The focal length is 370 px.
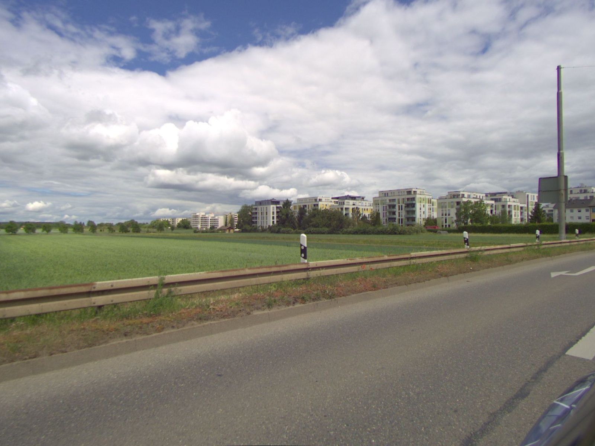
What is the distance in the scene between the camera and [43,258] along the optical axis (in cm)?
2553

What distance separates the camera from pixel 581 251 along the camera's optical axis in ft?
64.5

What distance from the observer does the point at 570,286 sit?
930 cm

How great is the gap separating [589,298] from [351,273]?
4701mm

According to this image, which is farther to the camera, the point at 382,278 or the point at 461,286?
the point at 461,286

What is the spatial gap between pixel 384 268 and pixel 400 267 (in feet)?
2.78

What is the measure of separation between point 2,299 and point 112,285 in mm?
3052

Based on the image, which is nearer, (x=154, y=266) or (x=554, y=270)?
(x=554, y=270)

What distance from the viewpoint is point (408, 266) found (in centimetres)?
961

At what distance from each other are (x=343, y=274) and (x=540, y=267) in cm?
863

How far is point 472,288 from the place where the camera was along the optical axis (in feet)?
28.5

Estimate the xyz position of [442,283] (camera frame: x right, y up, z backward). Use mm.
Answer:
(3500, -1413, -9311)

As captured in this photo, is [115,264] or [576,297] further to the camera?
[115,264]

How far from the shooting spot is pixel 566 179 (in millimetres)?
22145

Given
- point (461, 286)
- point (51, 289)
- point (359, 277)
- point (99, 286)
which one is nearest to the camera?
point (359, 277)

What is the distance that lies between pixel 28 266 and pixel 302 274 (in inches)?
790

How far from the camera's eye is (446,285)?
8.96m

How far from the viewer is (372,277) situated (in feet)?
26.7

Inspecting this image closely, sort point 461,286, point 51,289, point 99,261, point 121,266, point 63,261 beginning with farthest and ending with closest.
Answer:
point 63,261
point 99,261
point 121,266
point 51,289
point 461,286

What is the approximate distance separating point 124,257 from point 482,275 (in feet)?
72.1

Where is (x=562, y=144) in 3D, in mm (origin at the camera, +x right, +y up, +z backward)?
(15045, 4315, -22306)

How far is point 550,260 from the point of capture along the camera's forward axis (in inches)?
601

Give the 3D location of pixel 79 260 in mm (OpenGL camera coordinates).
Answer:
(-14032, -2311, -22695)
